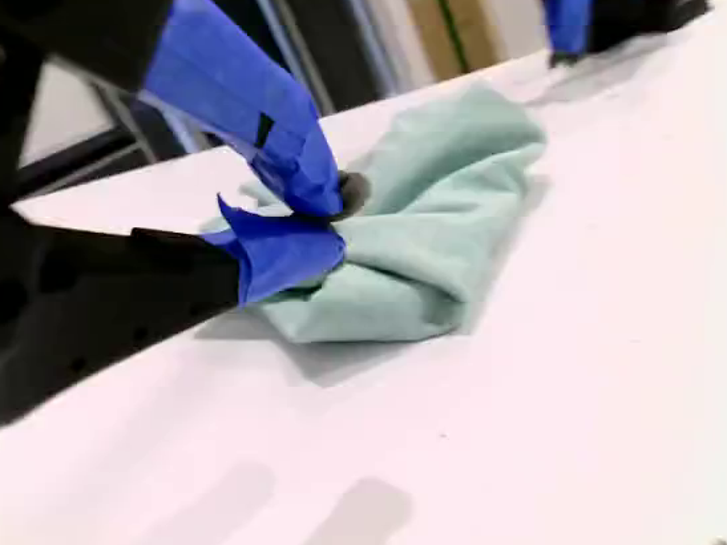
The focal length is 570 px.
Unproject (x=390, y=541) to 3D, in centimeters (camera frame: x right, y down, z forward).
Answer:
(0.5, 5.6, 11.2)

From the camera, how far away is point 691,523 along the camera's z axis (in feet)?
0.30

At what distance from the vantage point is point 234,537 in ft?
0.42

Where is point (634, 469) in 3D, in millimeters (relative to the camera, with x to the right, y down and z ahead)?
(49, 39, 104)

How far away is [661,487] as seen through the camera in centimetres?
9.9

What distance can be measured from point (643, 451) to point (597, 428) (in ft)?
0.03

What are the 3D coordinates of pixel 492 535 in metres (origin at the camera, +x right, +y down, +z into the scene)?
(0.023, 0.051, 0.104)

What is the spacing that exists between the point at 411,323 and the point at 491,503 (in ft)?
0.22

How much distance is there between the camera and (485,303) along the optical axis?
17.3 centimetres

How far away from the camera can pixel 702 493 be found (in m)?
0.10

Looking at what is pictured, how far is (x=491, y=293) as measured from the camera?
0.582 feet

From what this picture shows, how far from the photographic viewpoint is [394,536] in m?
0.11

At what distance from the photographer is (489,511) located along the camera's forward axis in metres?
0.11

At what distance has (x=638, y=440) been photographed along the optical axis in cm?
10.9
